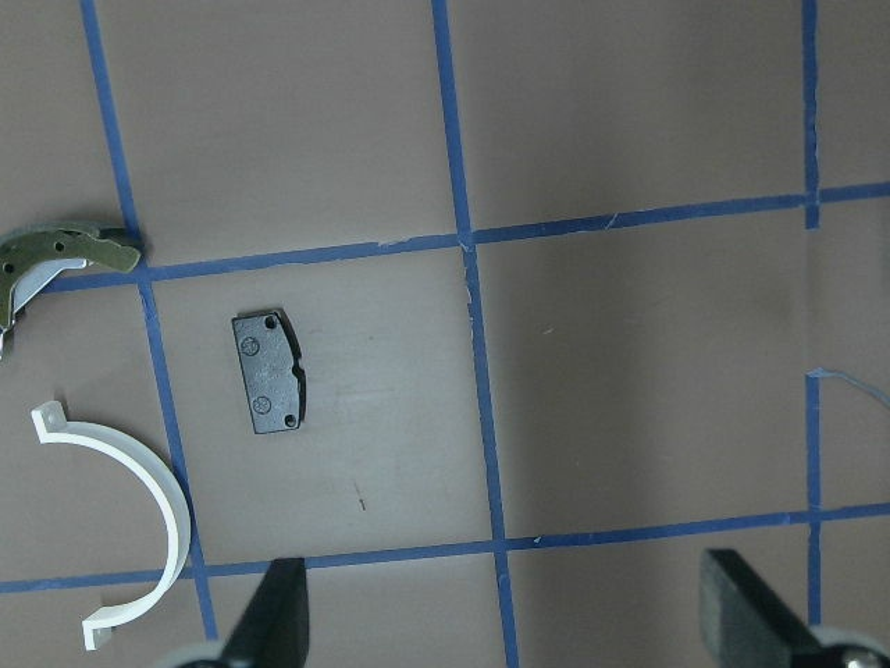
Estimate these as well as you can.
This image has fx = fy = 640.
**Question:** In order to align with the olive-green curved brake shoe, should the arm translate left or right?
**Answer:** left

**Question:** What's the approach distance from the fingertips to the olive-green curved brake shoe? (in m) Leave out the unit.
**Answer:** 0.301

